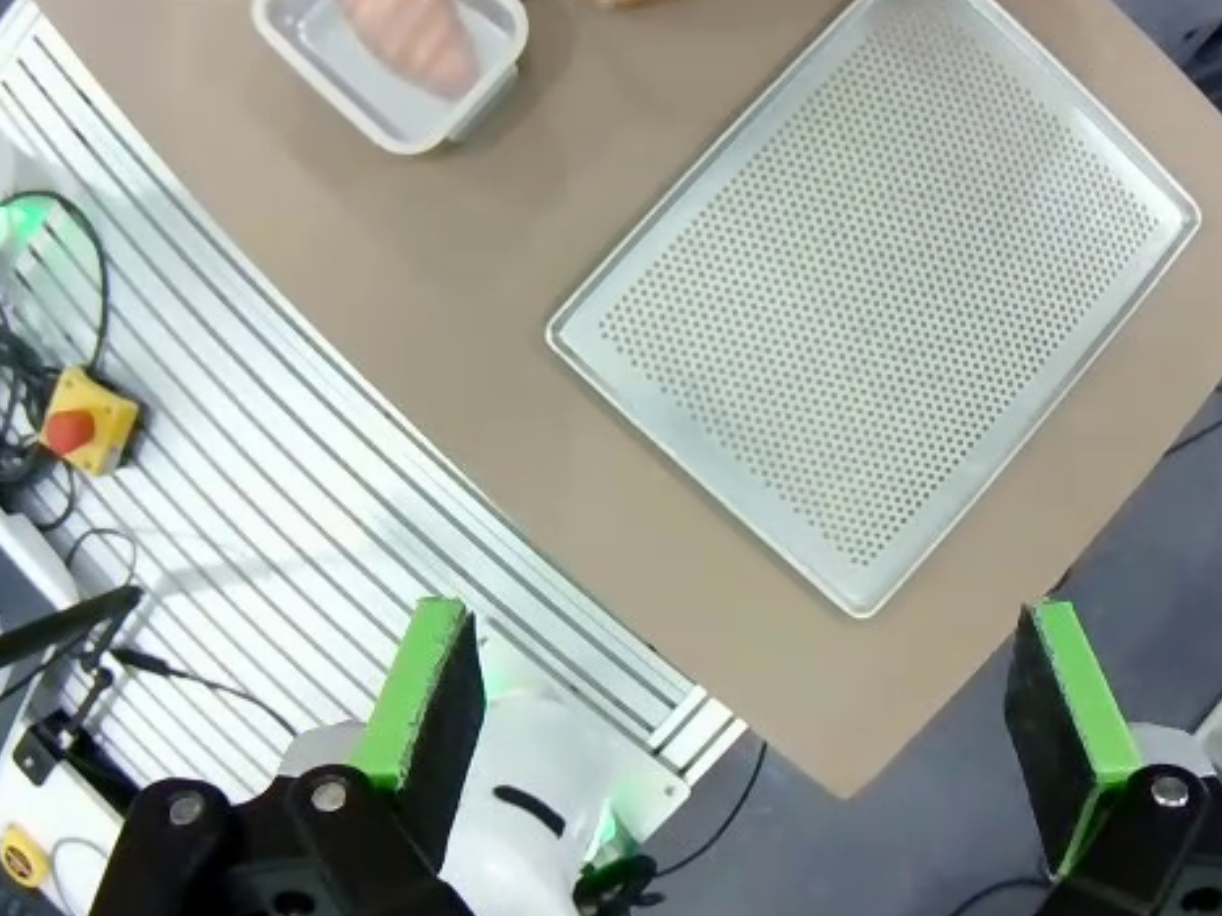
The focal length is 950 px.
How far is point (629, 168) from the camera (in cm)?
65.4
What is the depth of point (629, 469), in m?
0.654
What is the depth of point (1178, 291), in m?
0.678
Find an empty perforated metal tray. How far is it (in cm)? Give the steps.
Location: (877, 265)
Endpoints: (725, 133), (1043, 422)
Size in the image = sqrt((1043 - 725)^2 + (422 - 133)^2) = 430 px
Actual size ≈ 30.9 cm
Depth = focal length * actual size / size in the image = 950 * 30.9 / 430 = 68.3 cm
